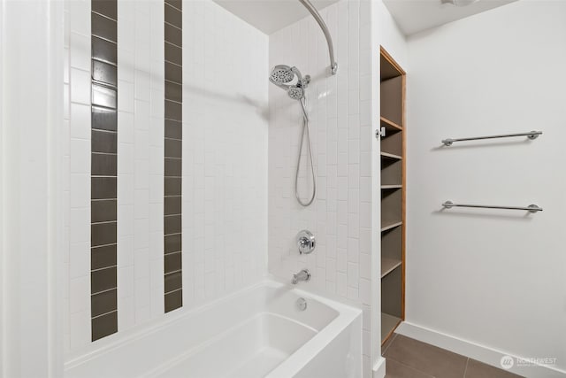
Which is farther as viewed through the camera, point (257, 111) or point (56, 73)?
point (257, 111)

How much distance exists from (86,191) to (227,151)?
0.77 meters

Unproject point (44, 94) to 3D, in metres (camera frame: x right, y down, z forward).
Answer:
(-0.29, -0.12, 0.33)

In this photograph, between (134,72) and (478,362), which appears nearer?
(134,72)

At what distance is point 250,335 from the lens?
5.60 feet

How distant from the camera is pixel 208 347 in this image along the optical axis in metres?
1.49

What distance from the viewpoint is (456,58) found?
188 centimetres

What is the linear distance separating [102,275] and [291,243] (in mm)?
1075

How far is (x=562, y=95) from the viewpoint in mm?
1551

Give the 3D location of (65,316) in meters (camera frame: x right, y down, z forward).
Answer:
(-0.87, 0.51, 1.10)

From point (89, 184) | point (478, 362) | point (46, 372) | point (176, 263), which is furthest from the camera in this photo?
point (478, 362)

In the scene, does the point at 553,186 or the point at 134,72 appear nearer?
the point at 134,72

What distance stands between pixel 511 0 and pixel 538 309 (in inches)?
73.6

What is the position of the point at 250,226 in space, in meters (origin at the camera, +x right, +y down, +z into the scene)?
(-0.22, 0.25, 1.85)

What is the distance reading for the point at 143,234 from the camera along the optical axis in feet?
4.29

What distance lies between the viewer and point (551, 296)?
5.21 feet

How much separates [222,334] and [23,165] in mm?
1536

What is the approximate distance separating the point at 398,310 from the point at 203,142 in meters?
1.91

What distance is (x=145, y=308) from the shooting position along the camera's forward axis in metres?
1.32

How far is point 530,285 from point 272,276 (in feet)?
5.22

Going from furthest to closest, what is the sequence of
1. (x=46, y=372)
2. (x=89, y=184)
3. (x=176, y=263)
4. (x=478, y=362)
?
(x=478, y=362), (x=176, y=263), (x=89, y=184), (x=46, y=372)

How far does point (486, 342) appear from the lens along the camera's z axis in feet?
5.83

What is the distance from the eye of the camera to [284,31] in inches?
74.2
